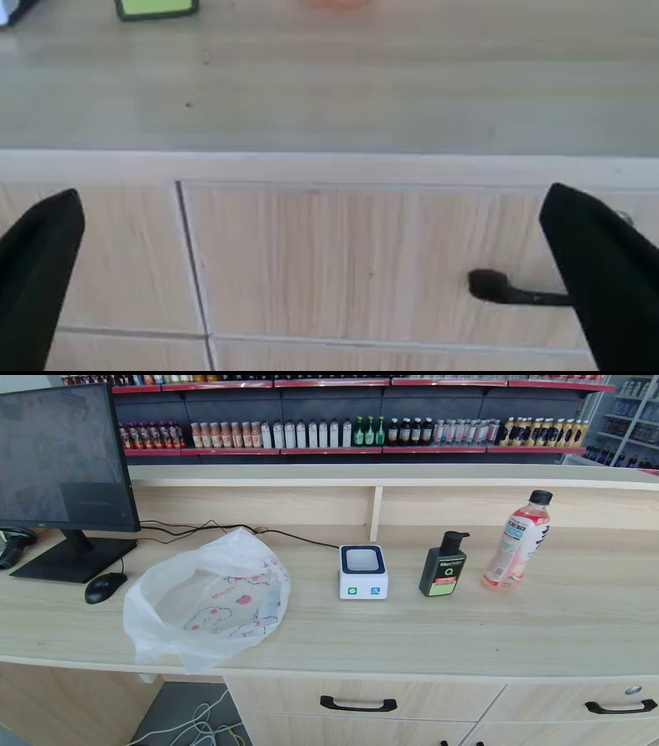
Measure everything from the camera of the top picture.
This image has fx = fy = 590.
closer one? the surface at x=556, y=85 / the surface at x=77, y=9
The surface at x=556, y=85.
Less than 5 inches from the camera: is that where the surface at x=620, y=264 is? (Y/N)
Y.
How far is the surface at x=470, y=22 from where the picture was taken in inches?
Approx. 17.3 inches.
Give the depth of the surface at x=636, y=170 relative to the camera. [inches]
Approx. 12.7 inches.
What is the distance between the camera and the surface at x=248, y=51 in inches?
Approx. 16.0 inches.
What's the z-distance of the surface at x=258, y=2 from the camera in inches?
Approx. 18.4 inches.
